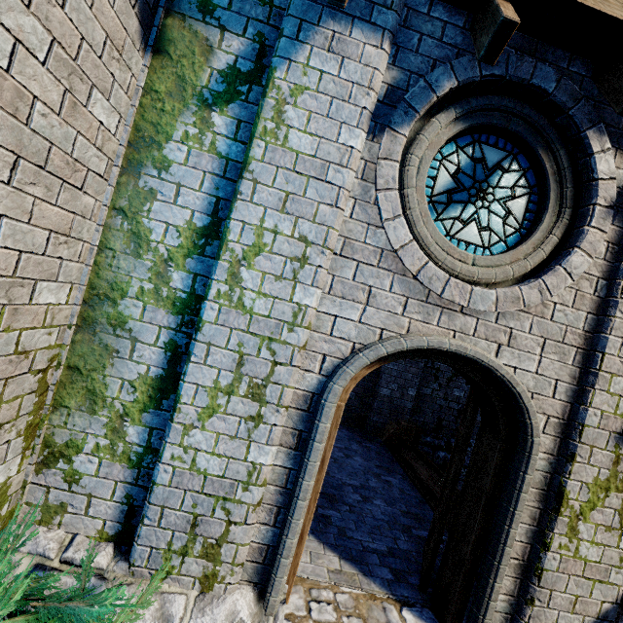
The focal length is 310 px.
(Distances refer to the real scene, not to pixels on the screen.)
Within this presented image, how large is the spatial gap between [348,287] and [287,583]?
116 inches

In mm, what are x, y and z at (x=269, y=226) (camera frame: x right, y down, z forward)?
(-376, -757, 2770)

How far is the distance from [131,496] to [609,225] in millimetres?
5373

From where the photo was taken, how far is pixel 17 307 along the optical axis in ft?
7.25

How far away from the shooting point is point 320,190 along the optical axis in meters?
2.80

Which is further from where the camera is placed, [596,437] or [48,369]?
[596,437]

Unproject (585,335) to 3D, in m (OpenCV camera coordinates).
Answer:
(2.81, 0.24, 3.19)

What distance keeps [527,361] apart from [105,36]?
180 inches

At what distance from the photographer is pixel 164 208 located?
114 inches

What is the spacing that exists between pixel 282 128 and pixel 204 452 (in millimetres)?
2948

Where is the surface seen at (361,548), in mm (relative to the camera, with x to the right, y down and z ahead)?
(657, 3106, 4082)

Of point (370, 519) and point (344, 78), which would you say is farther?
point (370, 519)

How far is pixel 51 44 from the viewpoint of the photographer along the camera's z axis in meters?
1.92

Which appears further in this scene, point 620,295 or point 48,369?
point 620,295

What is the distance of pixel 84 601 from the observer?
1.57 m

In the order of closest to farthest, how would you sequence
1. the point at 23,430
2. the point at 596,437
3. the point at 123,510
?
the point at 23,430, the point at 123,510, the point at 596,437

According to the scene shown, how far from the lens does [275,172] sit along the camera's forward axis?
276 centimetres

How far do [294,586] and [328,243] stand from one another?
3.55m

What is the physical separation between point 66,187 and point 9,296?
889 mm

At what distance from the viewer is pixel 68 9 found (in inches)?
77.4

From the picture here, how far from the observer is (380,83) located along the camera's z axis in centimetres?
286

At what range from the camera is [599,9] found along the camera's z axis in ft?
8.49

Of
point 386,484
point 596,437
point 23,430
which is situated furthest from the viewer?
point 386,484
